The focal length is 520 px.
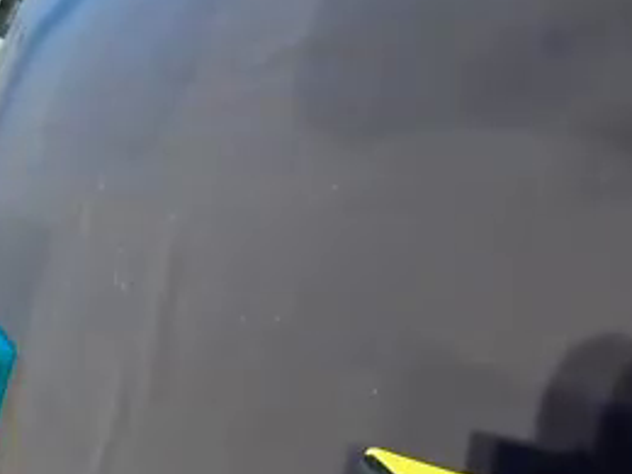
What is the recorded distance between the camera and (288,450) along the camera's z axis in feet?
0.867

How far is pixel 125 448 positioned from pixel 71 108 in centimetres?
42.8

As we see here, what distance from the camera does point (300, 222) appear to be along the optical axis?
311mm

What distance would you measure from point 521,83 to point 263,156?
17.7 cm

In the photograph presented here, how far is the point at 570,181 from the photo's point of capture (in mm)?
226

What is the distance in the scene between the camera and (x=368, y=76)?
31.5cm

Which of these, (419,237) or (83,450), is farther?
(83,450)

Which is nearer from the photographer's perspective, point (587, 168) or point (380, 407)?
point (587, 168)

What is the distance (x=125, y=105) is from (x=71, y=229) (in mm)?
139

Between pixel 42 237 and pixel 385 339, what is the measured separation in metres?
0.425

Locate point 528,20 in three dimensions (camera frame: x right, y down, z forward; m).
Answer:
(0.129, -0.121, 0.259)

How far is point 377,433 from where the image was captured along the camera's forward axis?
0.791ft

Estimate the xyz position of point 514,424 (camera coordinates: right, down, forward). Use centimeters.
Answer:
(9.2, 7.9, 20.7)

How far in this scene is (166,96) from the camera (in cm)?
44.4

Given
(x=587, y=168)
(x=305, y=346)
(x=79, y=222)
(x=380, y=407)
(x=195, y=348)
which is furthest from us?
(x=79, y=222)

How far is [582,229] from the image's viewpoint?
21.7 centimetres

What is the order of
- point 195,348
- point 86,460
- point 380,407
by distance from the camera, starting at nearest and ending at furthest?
point 380,407 < point 195,348 < point 86,460

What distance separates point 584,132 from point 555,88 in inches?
1.16

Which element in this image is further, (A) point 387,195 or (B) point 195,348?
(B) point 195,348

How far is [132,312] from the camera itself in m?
0.376

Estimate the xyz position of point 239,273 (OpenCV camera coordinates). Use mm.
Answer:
(-49, 23, 326)

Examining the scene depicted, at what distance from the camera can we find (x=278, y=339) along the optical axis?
0.963 ft

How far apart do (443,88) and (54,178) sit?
0.451m
